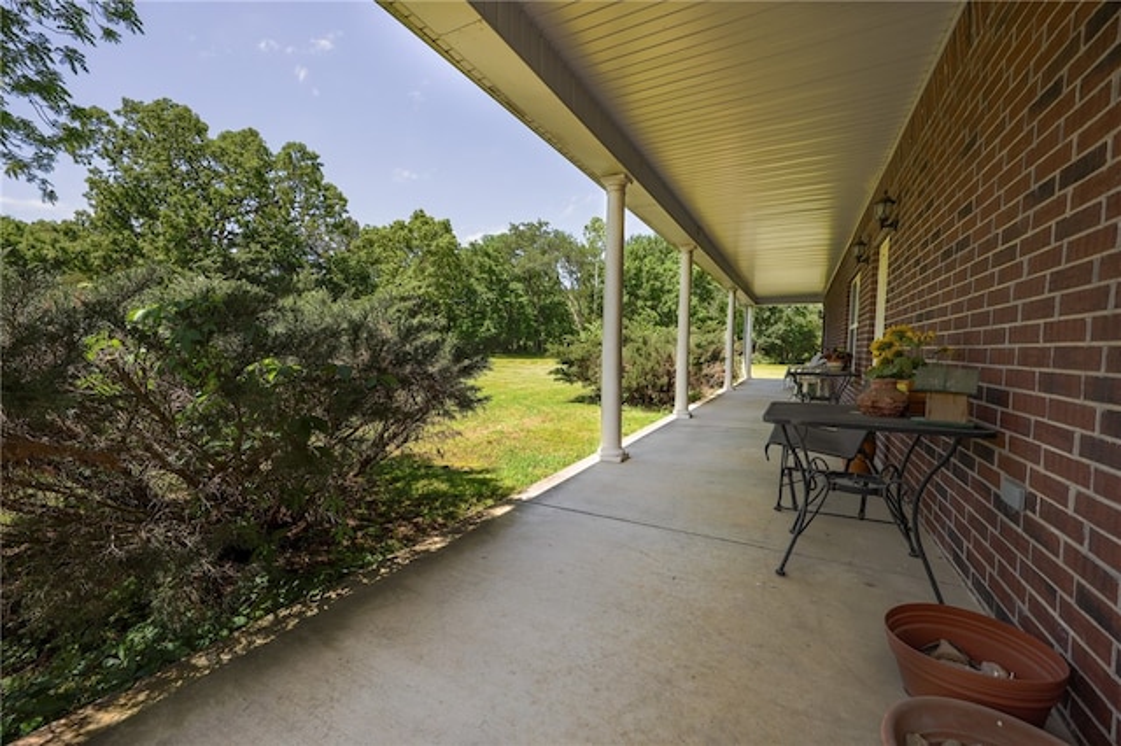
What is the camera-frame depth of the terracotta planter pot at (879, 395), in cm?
226.2
